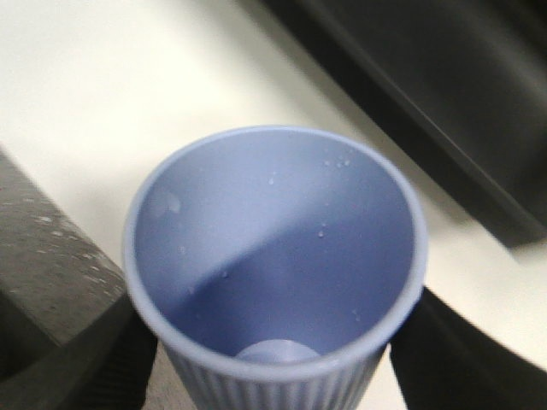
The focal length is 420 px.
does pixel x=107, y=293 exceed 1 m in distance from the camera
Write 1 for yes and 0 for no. 0
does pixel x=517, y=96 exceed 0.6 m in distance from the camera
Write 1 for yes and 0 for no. 0
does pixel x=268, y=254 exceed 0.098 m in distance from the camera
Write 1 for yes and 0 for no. 1
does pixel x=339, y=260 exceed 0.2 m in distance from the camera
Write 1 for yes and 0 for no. 0
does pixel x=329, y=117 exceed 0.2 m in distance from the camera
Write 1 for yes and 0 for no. 1
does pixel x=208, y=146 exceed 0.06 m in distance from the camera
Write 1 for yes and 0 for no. 1
